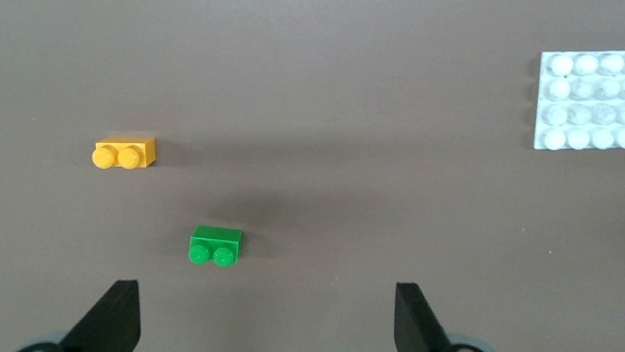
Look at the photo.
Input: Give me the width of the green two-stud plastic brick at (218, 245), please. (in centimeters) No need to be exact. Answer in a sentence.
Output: A gripper closing on the green two-stud plastic brick at (218, 245) needs an opening of about 6 centimeters.
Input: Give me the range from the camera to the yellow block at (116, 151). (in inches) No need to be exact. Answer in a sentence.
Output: From the viewpoint of this photo, the yellow block at (116, 151) is 21 inches away.
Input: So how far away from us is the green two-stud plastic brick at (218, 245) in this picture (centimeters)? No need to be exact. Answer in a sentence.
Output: The green two-stud plastic brick at (218, 245) is at a depth of 56 centimeters.
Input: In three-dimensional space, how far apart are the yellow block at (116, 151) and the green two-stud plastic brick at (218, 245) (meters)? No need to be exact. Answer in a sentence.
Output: Measured point to point, the yellow block at (116, 151) and the green two-stud plastic brick at (218, 245) are 0.17 meters apart.
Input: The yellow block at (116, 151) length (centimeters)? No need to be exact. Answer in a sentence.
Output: Physically, the yellow block at (116, 151) is about 7 centimeters in length.
